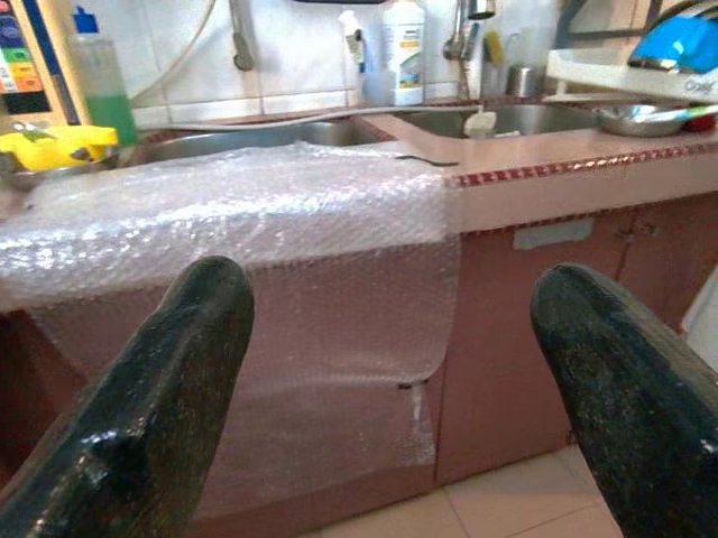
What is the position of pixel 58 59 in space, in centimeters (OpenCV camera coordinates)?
(-46.1, -31.8, 68.9)

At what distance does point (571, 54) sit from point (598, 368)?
1187 millimetres

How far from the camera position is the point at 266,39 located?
92.4 cm

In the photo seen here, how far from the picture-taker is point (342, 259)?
52.7cm

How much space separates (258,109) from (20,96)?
0.421 meters

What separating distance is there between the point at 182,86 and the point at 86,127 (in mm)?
323

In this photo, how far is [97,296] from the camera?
46.6 cm

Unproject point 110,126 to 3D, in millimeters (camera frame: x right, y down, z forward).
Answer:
(-414, -235, 745)

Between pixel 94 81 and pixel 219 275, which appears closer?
pixel 219 275

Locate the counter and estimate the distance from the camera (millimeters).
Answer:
(583, 185), 612 millimeters

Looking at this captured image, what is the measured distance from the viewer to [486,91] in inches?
41.23

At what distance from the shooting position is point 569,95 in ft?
3.311

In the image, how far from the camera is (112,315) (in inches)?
19.40

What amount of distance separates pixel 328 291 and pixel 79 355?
0.297 meters

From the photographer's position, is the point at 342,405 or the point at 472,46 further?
the point at 472,46

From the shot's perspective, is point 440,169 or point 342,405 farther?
point 342,405

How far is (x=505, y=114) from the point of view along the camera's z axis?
1.052 meters

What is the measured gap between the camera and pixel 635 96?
890mm
